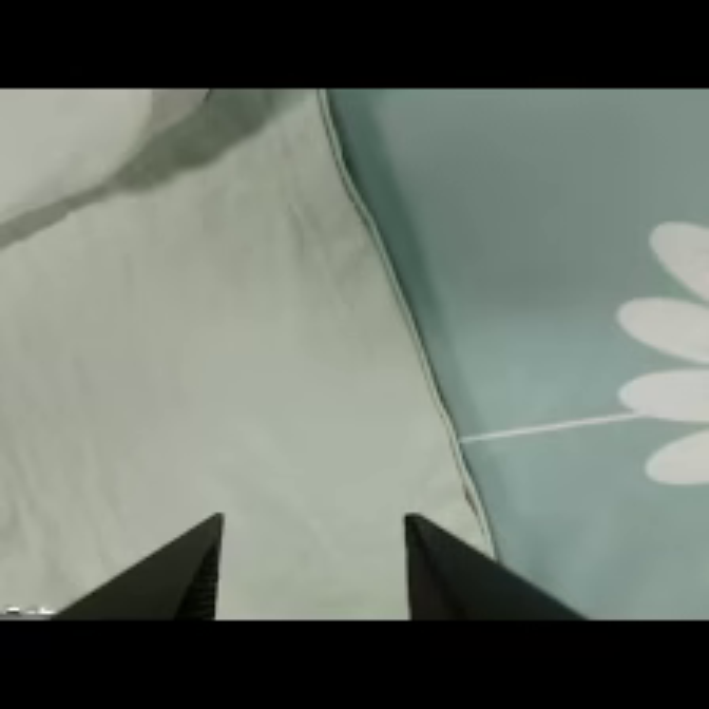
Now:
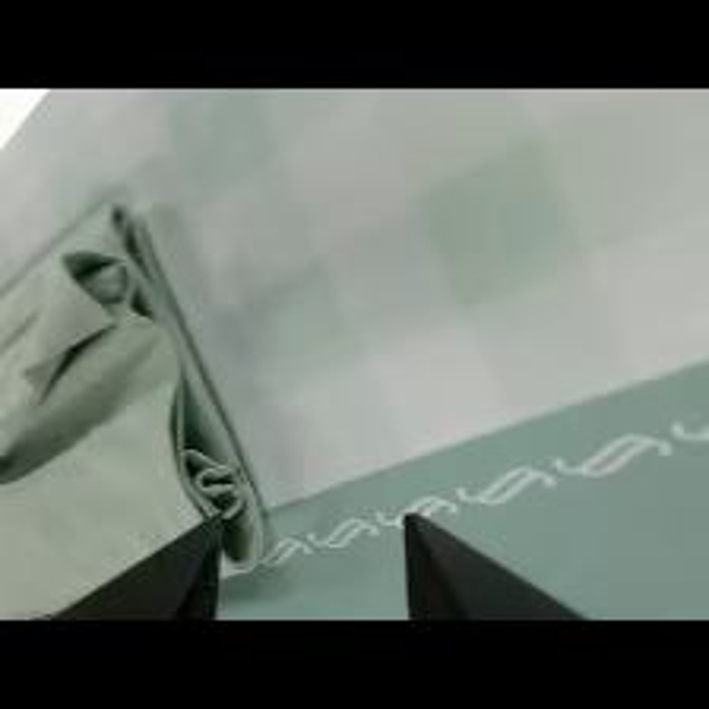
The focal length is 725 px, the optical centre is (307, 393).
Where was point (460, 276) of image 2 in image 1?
out of view
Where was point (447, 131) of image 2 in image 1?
out of view
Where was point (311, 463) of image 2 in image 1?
out of view
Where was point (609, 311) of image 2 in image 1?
out of view
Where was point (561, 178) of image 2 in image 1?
out of view
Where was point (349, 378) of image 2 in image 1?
out of view
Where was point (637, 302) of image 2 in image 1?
out of view
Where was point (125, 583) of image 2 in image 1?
on the gripper
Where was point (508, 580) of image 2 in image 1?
on the gripper
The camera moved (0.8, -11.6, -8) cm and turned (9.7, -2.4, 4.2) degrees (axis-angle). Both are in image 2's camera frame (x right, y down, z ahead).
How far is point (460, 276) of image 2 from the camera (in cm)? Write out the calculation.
Same point in image 1: out of view, so can't triangulate
Estimated depth ≈ 23.4 cm
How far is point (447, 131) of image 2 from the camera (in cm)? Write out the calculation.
Same point in image 1: out of view, so can't triangulate
Estimated depth ≈ 22.5 cm
